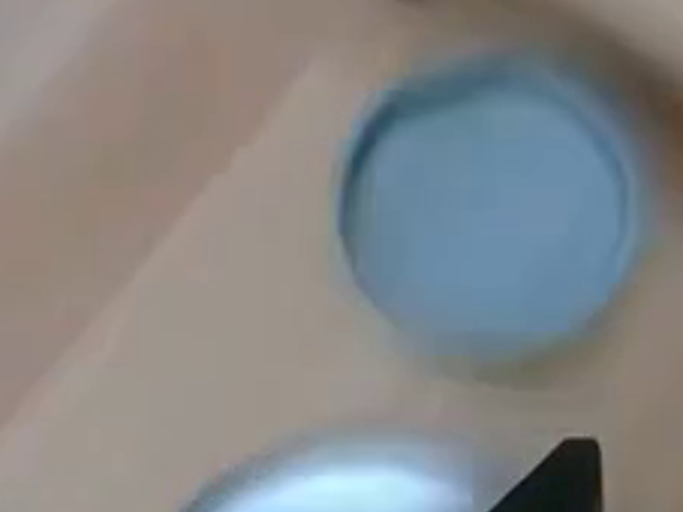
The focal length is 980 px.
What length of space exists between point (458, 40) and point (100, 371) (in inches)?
4.48

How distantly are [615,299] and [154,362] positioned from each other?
0.350ft

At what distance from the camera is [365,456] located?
0.727ft

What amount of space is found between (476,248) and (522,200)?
0.014 m

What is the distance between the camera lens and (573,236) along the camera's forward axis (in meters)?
0.198

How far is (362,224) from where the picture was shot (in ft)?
0.732

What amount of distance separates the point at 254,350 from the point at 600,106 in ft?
0.315

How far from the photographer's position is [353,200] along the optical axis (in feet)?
0.746

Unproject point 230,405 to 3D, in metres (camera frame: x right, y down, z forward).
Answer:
(-0.024, 0.034, 0.232)

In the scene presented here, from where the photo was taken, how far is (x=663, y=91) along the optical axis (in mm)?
225

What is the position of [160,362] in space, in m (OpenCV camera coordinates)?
(-0.039, 0.025, 0.238)

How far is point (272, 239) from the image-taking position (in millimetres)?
238

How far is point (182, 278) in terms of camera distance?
24.1 centimetres

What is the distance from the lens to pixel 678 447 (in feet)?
0.677

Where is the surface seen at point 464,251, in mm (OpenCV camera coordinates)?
(26, -1, 205)

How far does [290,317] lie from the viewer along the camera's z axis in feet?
0.765

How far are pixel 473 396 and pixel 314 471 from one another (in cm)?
3.9

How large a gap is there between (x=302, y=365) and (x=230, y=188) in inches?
1.82
